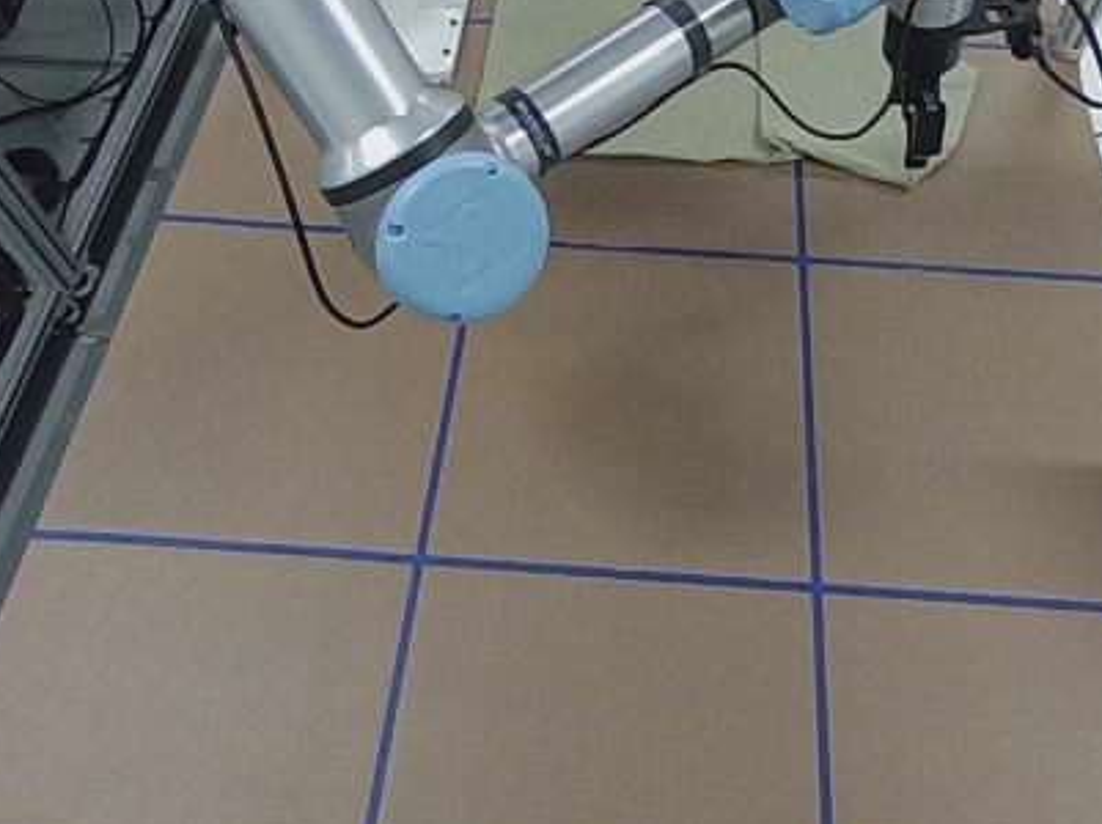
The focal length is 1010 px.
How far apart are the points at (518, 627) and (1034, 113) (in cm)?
96.2
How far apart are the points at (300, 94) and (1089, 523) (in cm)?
88.3
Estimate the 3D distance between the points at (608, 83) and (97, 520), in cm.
70.0
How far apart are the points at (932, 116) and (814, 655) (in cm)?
52.3
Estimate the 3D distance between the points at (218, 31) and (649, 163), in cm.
75.4
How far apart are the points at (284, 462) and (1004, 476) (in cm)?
76.9
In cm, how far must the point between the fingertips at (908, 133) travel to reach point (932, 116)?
11.6
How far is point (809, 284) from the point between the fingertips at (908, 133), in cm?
23.7
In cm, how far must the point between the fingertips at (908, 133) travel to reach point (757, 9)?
26.2
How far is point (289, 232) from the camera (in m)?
1.262
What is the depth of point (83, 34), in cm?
252.5
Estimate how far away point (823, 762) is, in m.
0.916
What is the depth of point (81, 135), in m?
2.327
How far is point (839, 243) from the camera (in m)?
1.257
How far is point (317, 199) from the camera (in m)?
1.295
